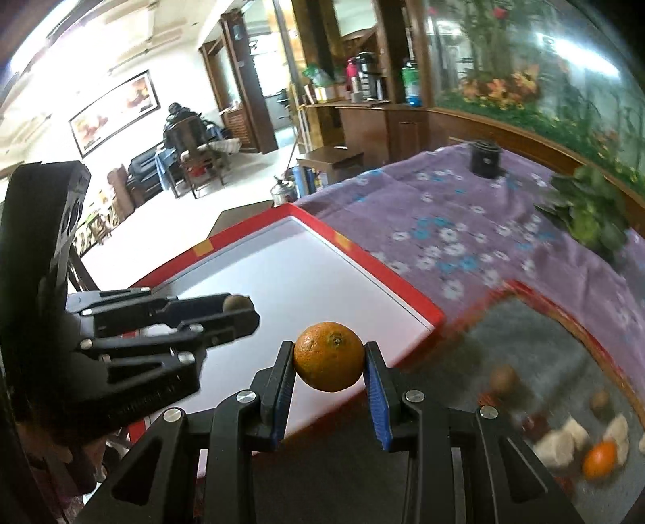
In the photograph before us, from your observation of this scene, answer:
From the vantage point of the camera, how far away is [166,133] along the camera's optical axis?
1982mm

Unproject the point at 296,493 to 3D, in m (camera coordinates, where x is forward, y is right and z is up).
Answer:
(0.121, -0.019, -0.137)

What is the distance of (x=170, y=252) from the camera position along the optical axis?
6.049ft

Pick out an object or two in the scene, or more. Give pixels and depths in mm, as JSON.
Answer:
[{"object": "orange", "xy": [329, 356], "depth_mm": 104}]

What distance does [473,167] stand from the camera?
0.378 meters

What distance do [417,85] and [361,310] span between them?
4.735ft

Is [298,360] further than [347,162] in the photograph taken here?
No

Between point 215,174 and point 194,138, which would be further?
point 215,174

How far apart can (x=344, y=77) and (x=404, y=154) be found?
0.919 meters

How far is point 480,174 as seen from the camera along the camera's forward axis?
37.0cm

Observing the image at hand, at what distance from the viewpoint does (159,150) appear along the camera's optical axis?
2433mm

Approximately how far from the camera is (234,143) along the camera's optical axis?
104.66 inches

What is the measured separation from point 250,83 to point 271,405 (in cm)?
389.2

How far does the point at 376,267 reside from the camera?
226 mm

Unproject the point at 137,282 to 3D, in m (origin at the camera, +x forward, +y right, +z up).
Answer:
(0.261, -0.249, 0.006)

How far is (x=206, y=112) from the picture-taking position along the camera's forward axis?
3372mm

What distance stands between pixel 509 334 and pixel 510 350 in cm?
1.5

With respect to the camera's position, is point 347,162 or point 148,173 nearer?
point 347,162
